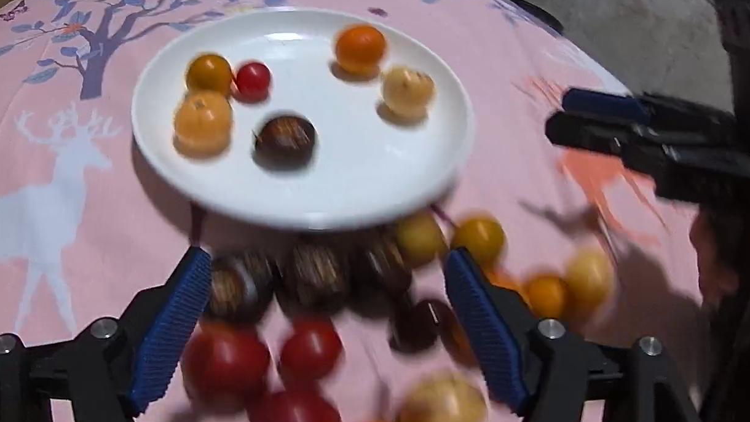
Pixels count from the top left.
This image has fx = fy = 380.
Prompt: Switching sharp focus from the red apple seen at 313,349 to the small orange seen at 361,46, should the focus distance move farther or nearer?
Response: Farther.

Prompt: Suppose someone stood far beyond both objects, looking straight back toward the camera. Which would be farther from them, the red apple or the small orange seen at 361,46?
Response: The red apple.

